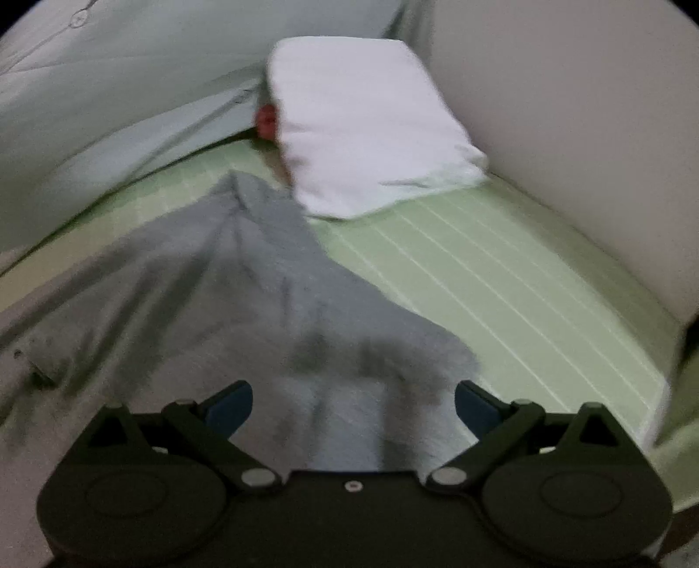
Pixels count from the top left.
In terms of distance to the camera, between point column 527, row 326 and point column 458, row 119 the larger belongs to point column 458, row 119.
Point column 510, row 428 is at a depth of 7.2 cm.
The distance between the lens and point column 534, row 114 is 31.5 cm.
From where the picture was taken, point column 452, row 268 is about 27.3 cm away.
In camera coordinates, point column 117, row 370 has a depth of 18.8 cm.
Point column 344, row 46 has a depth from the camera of 34.2 cm.
